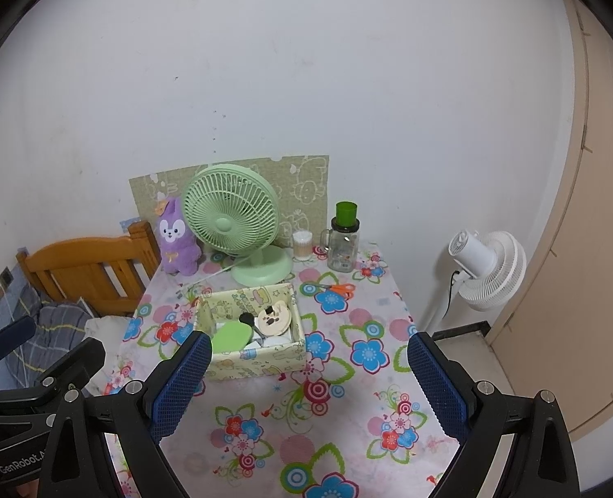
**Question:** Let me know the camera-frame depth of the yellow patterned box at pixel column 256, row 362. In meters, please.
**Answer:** The yellow patterned box at pixel column 256, row 362 sits about 0.391m away.

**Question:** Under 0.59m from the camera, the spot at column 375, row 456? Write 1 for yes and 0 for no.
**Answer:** 1

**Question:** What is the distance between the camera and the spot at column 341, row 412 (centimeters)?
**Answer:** 36.9cm, roughly.

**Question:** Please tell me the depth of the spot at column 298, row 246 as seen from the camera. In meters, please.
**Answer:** The camera is 0.703m from the spot at column 298, row 246.

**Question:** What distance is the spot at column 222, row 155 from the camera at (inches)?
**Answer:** Looks like 24.2in.

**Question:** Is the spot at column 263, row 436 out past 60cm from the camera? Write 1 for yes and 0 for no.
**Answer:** 0

